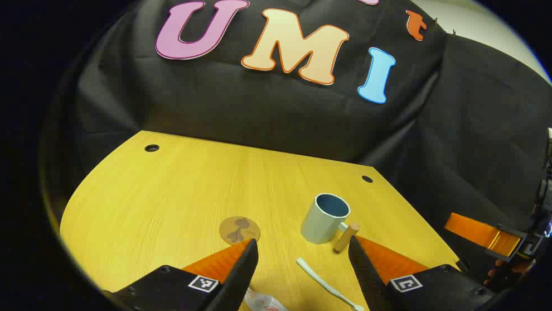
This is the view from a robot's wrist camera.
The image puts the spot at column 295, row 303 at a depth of 19.4 cm.
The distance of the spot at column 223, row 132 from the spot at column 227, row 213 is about 37.9 cm.
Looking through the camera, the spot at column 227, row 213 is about 36.5 cm away.
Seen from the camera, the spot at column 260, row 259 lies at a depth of 27.5 cm.
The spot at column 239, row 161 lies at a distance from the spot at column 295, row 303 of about 48.4 cm.
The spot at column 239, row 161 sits 58.3 cm from the camera.
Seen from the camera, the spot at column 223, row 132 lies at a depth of 64.7 cm.
